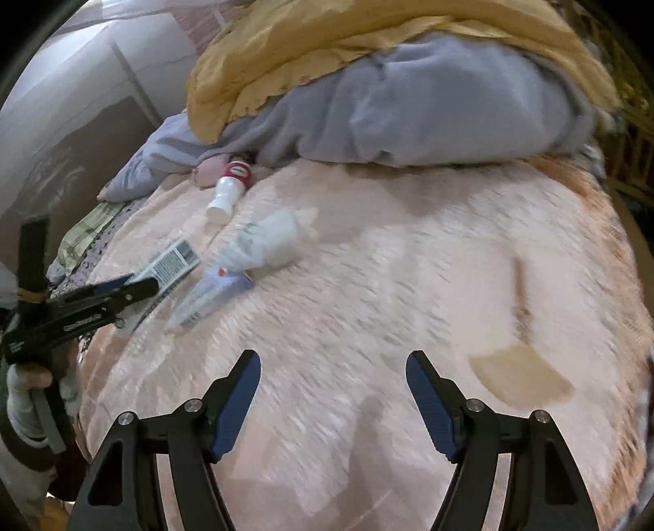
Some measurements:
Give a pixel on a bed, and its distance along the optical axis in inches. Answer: (409,253), 8 inches
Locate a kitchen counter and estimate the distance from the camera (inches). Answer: No kitchen counter in view, so I can't say.
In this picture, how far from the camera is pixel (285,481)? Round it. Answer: Around 5 inches
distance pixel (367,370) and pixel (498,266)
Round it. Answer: Around 5 inches
